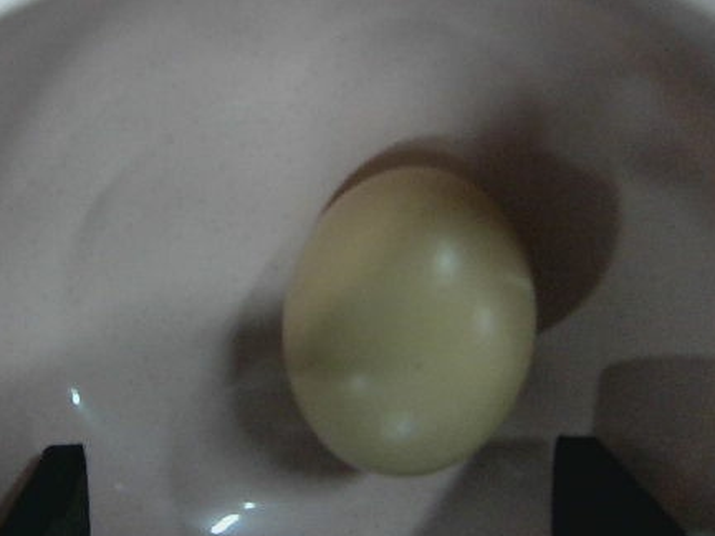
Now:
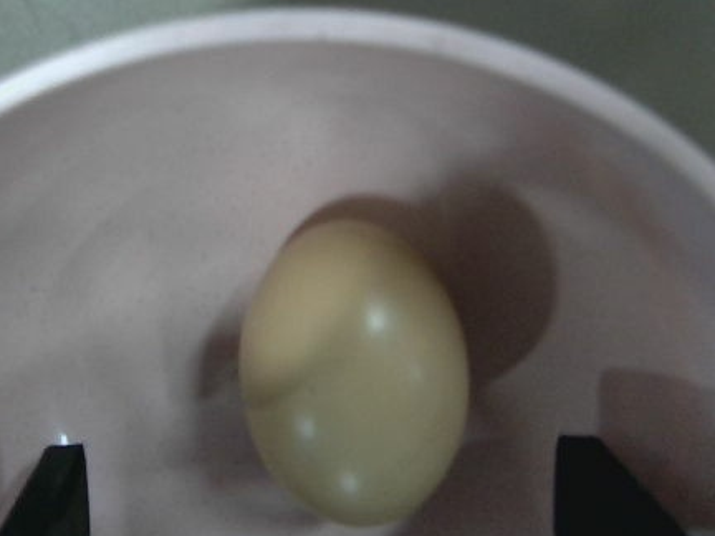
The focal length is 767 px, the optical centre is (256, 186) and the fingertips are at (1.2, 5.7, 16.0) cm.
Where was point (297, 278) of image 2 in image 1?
[340, 236]
